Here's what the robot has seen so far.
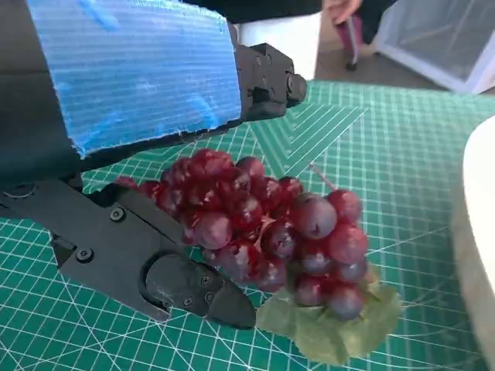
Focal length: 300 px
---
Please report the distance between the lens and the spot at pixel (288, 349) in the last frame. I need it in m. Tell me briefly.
Estimated at 0.152 m.
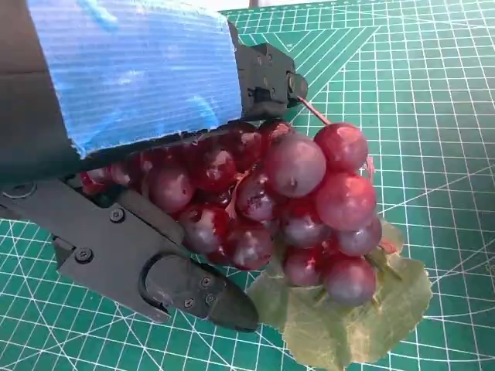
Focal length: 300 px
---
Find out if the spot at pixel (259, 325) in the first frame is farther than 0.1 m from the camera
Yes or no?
Yes
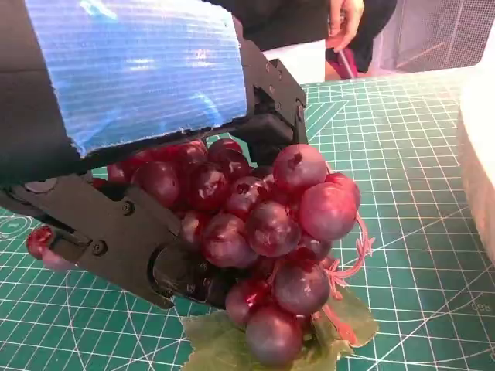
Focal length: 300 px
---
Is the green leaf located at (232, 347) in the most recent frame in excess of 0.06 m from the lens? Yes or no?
Yes
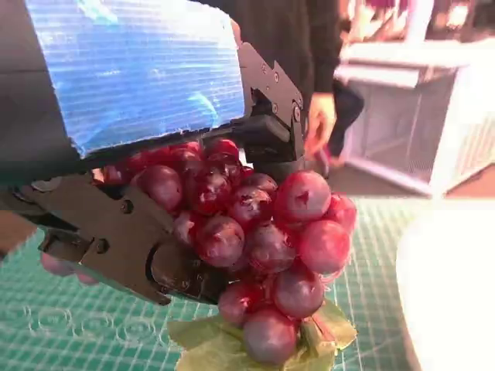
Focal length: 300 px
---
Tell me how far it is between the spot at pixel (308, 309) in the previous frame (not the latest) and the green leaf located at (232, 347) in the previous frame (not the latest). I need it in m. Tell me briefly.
About 0.036 m apart.
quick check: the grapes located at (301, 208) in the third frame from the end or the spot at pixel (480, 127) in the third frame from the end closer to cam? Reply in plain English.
The grapes located at (301, 208) in the third frame from the end, I think.
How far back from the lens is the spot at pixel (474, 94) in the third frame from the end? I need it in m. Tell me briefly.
Roughly 0.165 m.
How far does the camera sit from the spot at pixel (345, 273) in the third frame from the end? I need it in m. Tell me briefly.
Approximately 0.099 m.
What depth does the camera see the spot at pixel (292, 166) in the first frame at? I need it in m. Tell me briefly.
Looks like 0.232 m.
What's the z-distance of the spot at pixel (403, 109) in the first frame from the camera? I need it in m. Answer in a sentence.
It's 0.275 m away.
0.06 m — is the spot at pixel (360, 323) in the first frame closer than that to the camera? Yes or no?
No
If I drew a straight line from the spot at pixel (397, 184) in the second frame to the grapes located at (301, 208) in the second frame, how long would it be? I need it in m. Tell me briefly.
Roughly 0.068 m.
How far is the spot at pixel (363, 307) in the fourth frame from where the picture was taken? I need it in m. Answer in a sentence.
I'd estimate 0.206 m.
